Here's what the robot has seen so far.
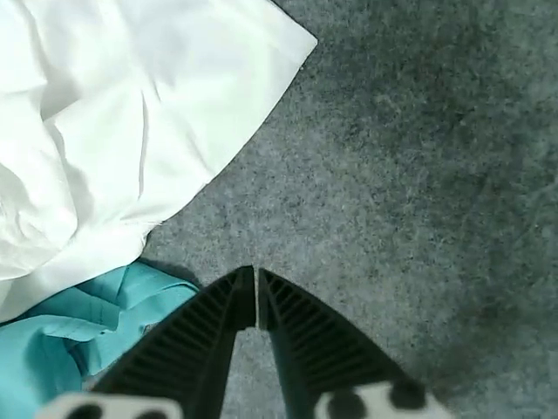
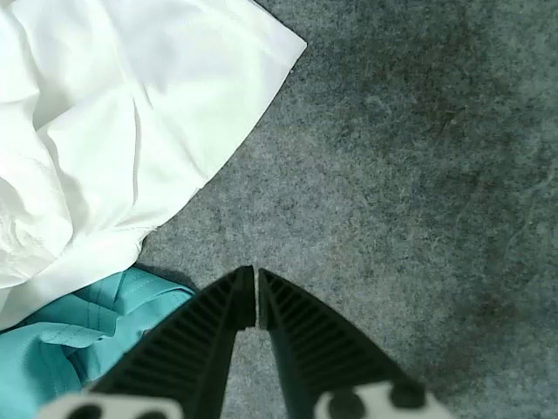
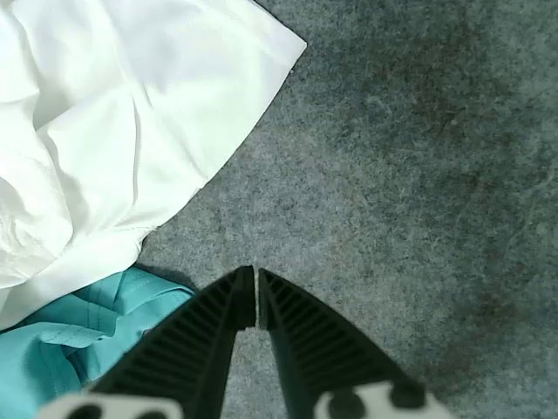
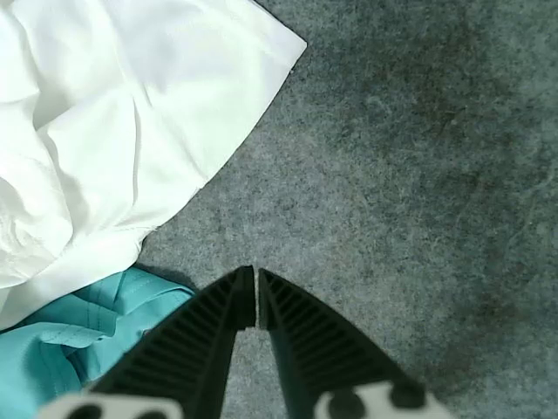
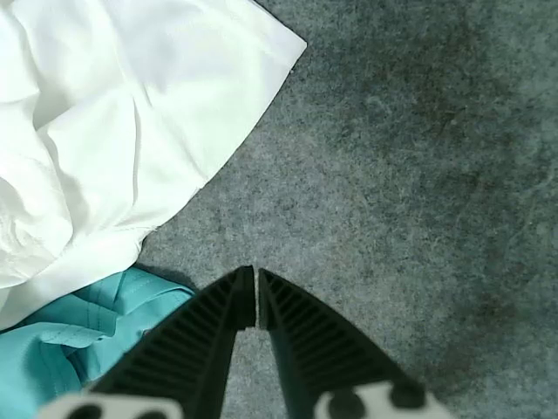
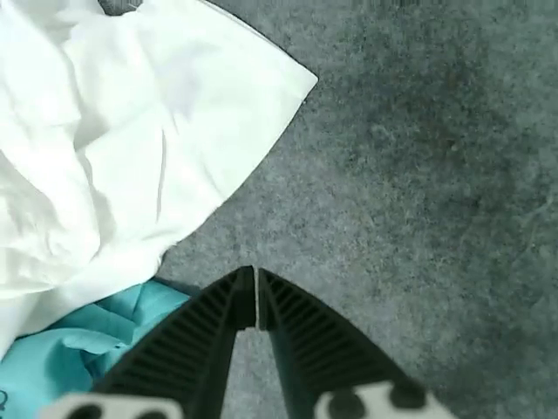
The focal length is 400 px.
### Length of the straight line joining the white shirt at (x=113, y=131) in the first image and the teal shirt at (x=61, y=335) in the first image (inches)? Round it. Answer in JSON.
{"result_in": 4}

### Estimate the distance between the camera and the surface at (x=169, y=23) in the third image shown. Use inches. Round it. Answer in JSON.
{"result_in": 8}

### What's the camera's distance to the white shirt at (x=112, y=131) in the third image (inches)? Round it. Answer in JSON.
{"result_in": 8}

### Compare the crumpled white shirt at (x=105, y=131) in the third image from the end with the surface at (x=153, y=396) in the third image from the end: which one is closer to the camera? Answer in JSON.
{"result": "surface at (x=153, y=396) in the third image from the end"}

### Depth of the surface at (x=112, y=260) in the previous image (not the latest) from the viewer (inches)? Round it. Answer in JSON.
{"result_in": 9}

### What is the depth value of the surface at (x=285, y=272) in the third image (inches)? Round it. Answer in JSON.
{"result_in": 10}

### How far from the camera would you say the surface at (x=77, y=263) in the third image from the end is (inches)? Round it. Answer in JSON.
{"result_in": 9}

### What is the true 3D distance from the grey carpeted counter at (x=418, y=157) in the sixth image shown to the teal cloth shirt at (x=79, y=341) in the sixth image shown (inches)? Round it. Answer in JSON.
{"result_in": 8}

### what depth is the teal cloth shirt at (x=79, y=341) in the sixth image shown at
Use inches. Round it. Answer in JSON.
{"result_in": 8}

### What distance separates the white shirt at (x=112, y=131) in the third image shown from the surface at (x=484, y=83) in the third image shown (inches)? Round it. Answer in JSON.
{"result_in": 8}

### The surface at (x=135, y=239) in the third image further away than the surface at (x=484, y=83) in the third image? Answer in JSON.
{"result": true}

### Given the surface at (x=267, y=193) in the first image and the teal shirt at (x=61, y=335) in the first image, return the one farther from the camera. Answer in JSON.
{"result": "surface at (x=267, y=193) in the first image"}

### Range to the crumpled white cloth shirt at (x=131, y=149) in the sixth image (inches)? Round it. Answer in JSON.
{"result_in": 9}

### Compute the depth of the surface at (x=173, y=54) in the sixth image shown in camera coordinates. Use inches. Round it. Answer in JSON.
{"result_in": 9}

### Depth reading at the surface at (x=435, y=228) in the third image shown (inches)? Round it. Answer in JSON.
{"result_in": 9}

